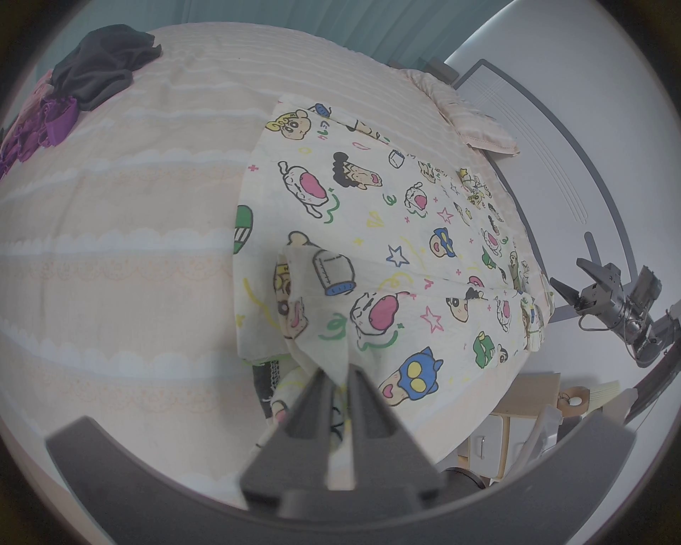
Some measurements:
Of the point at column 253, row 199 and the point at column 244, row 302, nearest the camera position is the point at column 244, row 302.
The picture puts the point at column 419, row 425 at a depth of 12.1 cm.
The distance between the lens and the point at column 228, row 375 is 8.6 cm.
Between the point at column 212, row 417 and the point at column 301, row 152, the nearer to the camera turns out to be the point at column 212, row 417.
